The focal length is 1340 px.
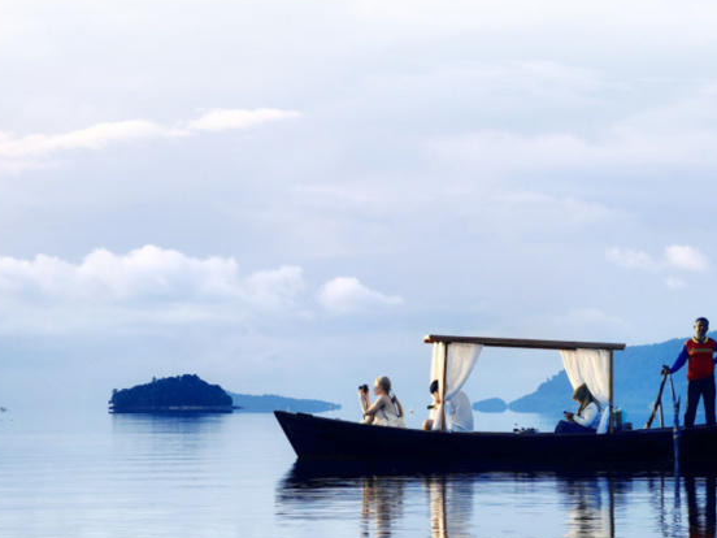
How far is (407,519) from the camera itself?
71.8ft

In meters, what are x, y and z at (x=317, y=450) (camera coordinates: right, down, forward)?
(-1.11, 4.91, 36.34)

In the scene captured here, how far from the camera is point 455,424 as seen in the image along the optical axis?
34.4 meters

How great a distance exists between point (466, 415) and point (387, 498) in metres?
9.13

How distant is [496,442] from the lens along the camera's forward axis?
33.7 metres

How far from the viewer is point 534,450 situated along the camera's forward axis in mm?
33457

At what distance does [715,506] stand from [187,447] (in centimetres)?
4691

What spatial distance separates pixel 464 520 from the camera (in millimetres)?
21629

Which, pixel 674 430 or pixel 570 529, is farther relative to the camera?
pixel 674 430

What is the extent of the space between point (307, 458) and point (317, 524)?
16.0 meters

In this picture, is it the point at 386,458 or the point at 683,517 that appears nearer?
the point at 683,517

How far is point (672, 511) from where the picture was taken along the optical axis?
74.8 ft

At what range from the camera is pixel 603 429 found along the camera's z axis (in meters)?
34.4

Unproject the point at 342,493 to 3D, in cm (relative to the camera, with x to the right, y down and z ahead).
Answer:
(-33, 459, 2749)

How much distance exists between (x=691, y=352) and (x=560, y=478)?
4.67 meters

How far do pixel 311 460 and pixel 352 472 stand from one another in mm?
4583

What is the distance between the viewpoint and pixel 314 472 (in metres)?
35.3

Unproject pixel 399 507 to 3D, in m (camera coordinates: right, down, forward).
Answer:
(0.73, 4.27, 24.04)

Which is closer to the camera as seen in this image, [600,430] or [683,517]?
[683,517]

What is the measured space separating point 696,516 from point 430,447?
12.5 meters

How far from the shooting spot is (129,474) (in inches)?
1568
